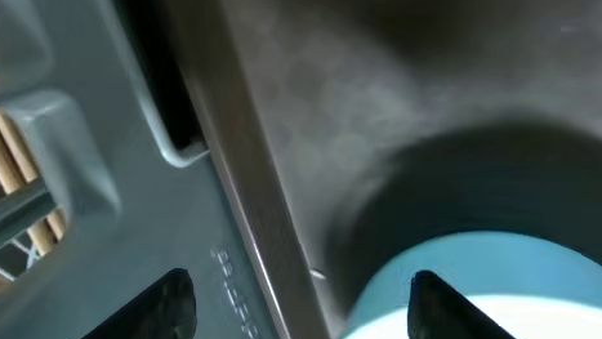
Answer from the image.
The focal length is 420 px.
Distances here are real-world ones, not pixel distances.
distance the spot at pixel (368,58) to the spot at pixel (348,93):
1.3 cm
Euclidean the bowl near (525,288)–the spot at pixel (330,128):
7.1 cm
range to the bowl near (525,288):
10.5 cm
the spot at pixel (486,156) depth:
13.1 cm
